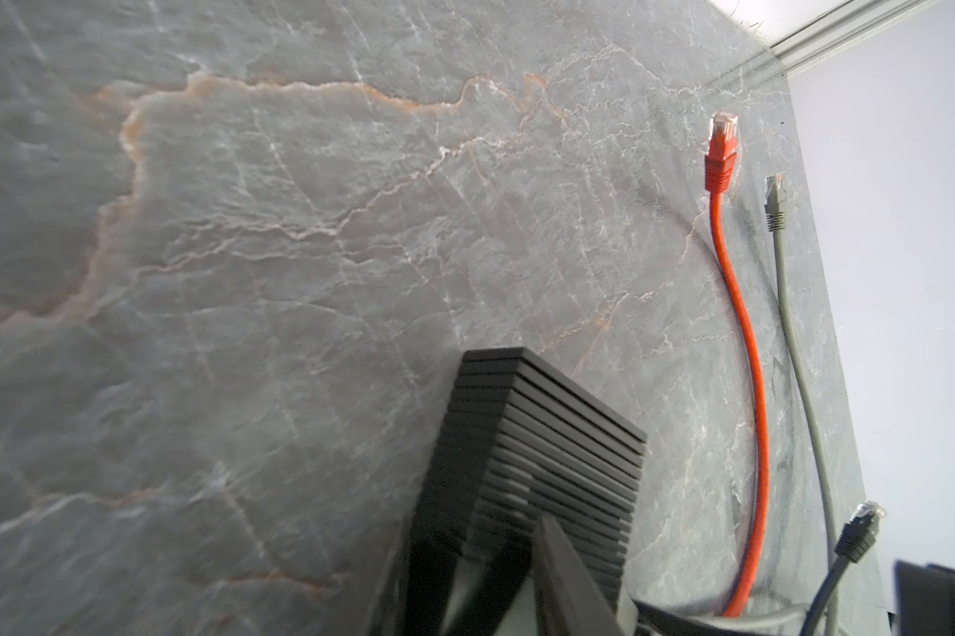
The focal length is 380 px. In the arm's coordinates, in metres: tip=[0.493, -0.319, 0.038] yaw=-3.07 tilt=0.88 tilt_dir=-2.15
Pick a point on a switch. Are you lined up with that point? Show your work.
Switch: at (548, 441)
Spot straight below the gripper: (460, 547)
Gap right in the image ≈ 0.021 m
Gap up in the image ≈ 0.024 m
Image right, in the arm's axes = (cos(yaw), sin(yaw)) = (cos(-3.07), sin(-3.07)) = (-0.997, -0.072)
Image up, in the arm's axes = (-sin(yaw), cos(yaw)) = (0.072, -0.997)
Move = gap right × image right + gap up × image up = 0.021 × (-0.997, -0.072) + 0.024 × (0.072, -0.997) = (-0.019, -0.025) m
Goal = tip + move = (0.493, -0.319) + (-0.019, -0.025) = (0.474, -0.344) m
Length of the move = √((-0.019)² + (-0.025)²) = 0.031 m
Lined up (within 0.02 m)? 0.031 ≥ 0.02, so no
